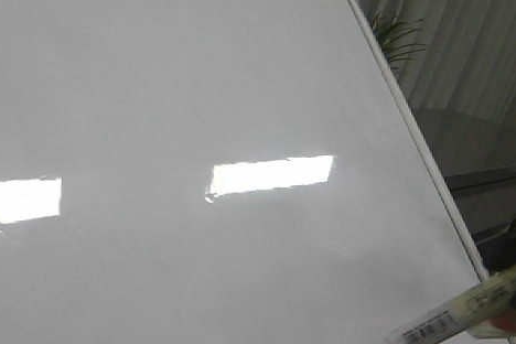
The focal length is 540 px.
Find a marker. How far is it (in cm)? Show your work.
Pixel: (485, 300)
Opposite edges: (438, 308), (452, 335)
Apparent size = sqrt((452 - 438)^2 + (335 - 308)^2) = 30 px
Actual size: about 1.4 cm
Distance from the camera = focal length * actual size / apparent size = 540 * 1.4 / 30 = 25.2 cm
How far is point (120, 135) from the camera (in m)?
0.329
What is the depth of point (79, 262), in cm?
28.1
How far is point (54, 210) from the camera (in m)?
0.283
